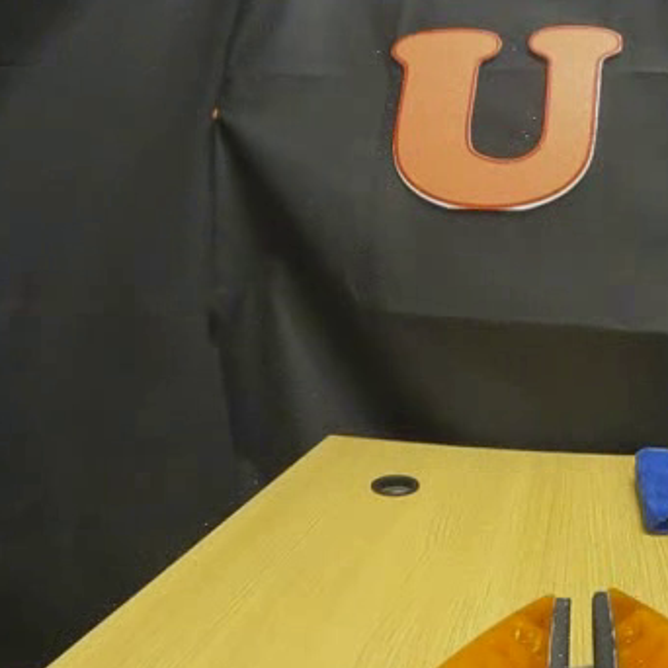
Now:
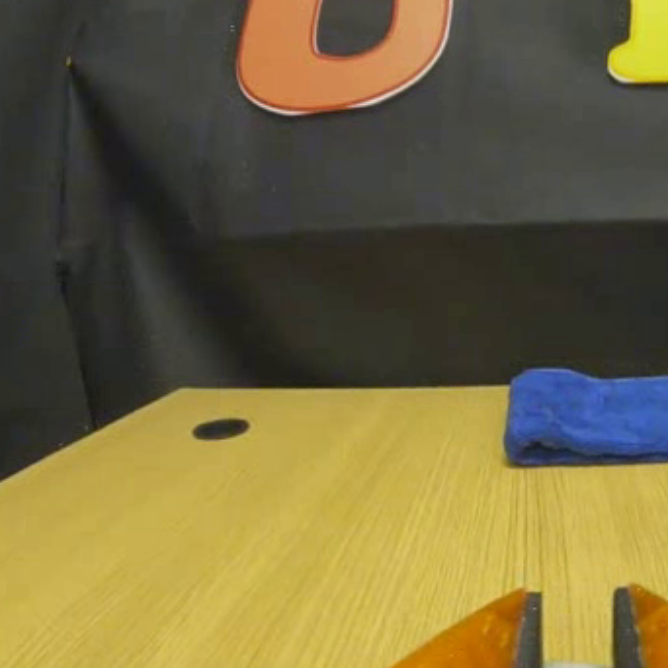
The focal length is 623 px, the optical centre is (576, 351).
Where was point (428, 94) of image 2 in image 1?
[573, 206]
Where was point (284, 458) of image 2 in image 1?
[460, 517]
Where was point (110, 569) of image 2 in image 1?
[374, 619]
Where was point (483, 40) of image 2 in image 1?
[622, 159]
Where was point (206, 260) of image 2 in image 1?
[358, 326]
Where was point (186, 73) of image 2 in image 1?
[340, 146]
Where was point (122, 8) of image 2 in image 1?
[266, 68]
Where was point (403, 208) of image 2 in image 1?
[548, 305]
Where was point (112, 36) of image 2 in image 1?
[258, 96]
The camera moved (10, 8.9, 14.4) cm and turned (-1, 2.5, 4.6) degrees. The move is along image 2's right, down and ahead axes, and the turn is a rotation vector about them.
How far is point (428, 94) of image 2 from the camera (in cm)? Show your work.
Same point in image 1: (573, 206)
Lens distortion: too large to triangulate
Estimated depth ≈ 56.9 cm
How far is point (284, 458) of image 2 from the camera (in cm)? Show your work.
Same point in image 1: (460, 517)
Lens distortion: too large to triangulate
Estimated depth ≈ 41.4 cm
